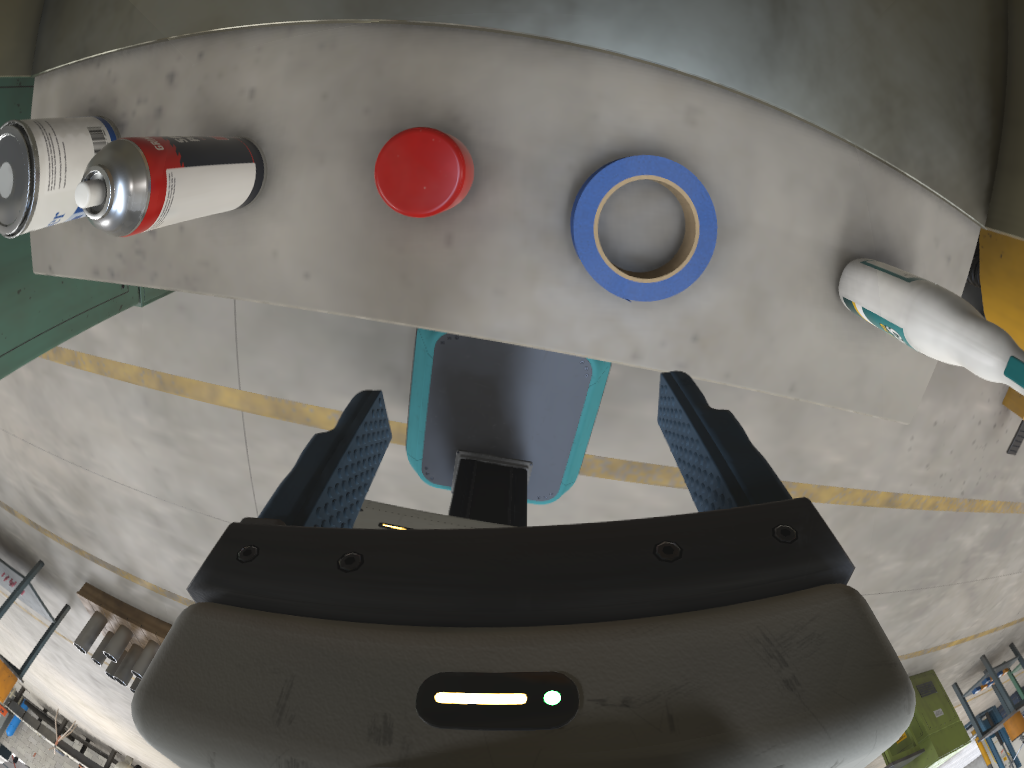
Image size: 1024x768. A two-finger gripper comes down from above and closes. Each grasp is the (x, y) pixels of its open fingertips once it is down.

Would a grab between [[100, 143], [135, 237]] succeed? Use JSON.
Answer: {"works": true}

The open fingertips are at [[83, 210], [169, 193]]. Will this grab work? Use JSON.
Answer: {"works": true}

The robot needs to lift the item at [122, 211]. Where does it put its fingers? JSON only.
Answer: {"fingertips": [[102, 249], [142, 124]]}

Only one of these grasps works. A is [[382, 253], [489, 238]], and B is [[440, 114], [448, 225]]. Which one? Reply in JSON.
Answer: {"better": "B", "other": "misses"}

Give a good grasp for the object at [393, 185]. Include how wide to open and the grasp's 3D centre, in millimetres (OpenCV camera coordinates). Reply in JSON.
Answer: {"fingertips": [[427, 229], [430, 116]], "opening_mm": 85, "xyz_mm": [-61, -154, 318]}

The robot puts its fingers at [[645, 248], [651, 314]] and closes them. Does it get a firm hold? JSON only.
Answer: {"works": true}

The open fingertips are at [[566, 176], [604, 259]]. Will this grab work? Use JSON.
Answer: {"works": false, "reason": "finger_hits_object"}

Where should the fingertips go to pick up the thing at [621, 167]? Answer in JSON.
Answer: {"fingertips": [[655, 199], [677, 152]]}

